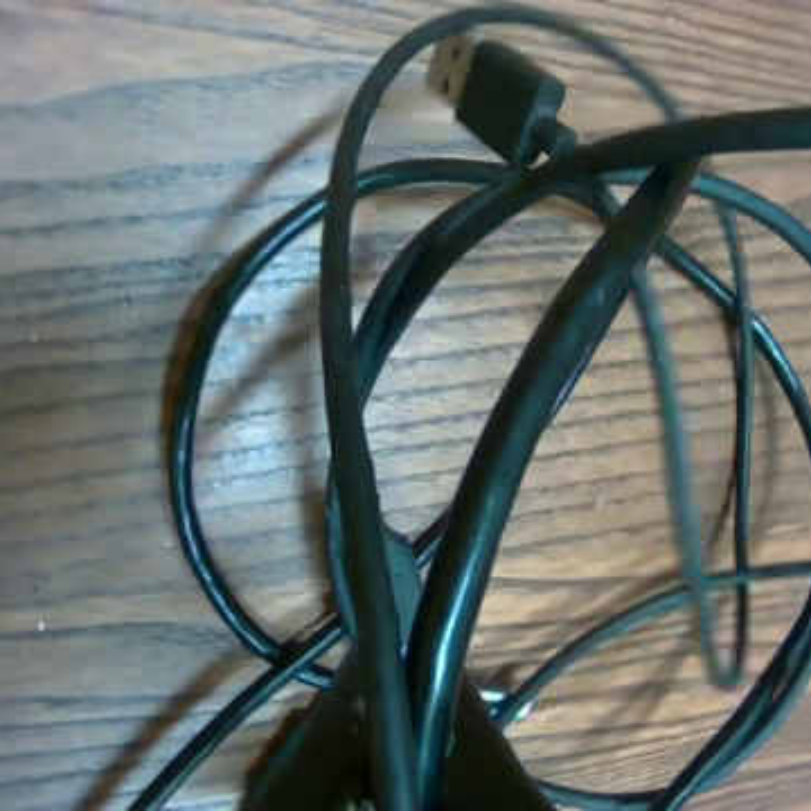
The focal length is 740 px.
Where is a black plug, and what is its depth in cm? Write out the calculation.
Position in the image: (505, 93)
Edge pixels: (437, 46), (558, 140)
Span in the image = √((558 - 437)² + (140 - 46)²) = 153 px
Physical span ≈ 3.8 cm
Depth = focal length × physical span / span in the image = 740 × 3.8 / 153 = 18.4 cm
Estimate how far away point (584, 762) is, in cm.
19.6
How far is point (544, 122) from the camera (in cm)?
16.8
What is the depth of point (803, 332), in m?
0.22
